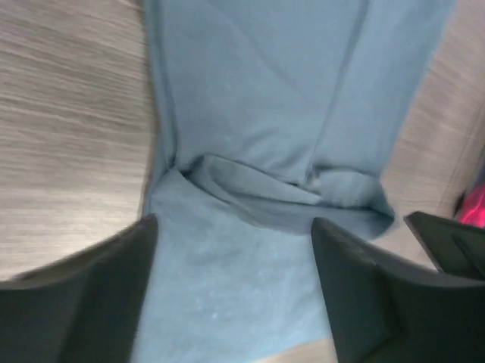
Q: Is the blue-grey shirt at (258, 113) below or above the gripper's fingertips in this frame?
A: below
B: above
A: B
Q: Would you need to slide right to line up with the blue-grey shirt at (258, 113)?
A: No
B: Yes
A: B
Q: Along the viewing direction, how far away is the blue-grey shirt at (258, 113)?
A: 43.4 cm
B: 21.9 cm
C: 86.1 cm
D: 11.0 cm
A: B
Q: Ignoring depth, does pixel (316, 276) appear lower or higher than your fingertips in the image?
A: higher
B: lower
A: B
